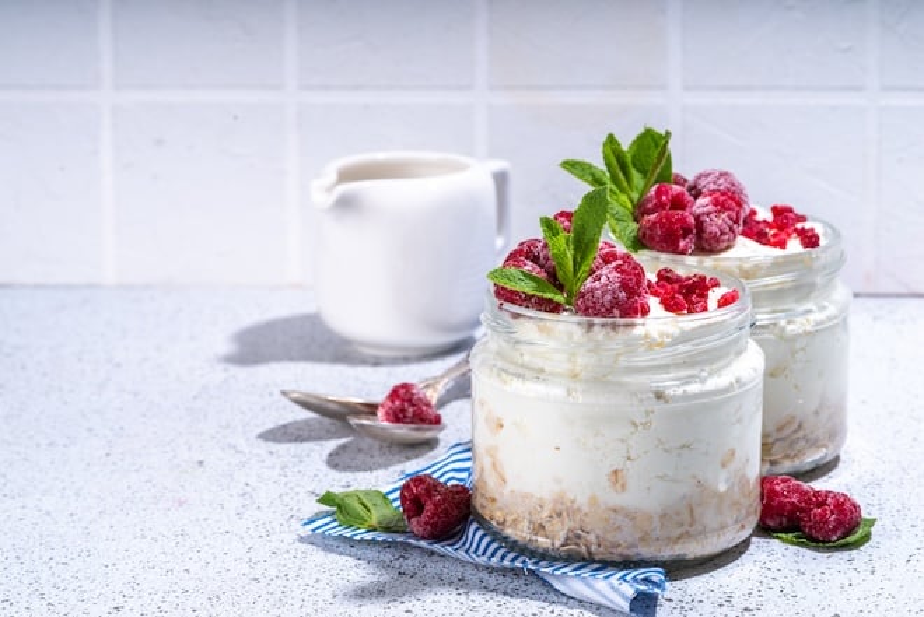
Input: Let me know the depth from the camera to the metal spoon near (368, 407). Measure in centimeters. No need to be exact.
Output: It's roughly 78 centimeters from the lens.
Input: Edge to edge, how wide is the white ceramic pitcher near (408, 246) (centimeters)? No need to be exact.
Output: Best guess: 7 centimeters.
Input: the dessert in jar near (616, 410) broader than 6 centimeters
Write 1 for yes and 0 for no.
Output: 1
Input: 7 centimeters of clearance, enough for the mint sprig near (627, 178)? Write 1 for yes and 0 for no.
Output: 1
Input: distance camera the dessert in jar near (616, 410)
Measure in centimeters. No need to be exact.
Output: I'd say 64 centimeters.
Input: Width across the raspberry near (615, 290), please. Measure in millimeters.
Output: Just about 21 millimeters.
